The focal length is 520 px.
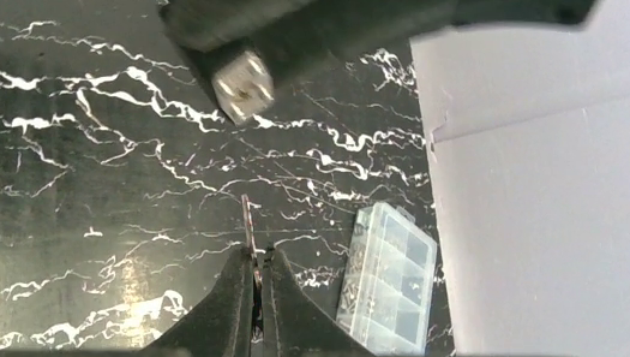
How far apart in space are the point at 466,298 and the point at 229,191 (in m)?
0.474

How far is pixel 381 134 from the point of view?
778 millimetres

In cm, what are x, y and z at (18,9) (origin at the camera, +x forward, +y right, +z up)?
(41.5, -24.8, 14.2)

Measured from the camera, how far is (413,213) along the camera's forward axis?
2.624 feet

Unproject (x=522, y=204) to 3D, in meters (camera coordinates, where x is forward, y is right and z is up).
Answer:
(0.788, 0.300, -0.039)

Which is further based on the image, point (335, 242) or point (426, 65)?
point (426, 65)

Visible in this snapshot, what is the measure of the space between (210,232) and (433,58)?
1.789ft

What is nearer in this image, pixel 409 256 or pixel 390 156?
pixel 409 256

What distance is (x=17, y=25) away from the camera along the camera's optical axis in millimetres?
411

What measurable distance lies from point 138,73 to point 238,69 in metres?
0.382

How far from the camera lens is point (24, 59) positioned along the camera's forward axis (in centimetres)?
41.0

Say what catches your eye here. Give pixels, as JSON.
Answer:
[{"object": "thin silver key", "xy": [247, 219]}]

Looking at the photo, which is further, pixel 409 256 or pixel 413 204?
pixel 413 204

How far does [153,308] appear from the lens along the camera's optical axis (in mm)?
455

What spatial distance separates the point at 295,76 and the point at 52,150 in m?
0.321

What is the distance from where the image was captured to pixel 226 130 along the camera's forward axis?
557 mm

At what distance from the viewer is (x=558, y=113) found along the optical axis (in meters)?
0.760

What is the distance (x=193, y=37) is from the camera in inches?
5.45
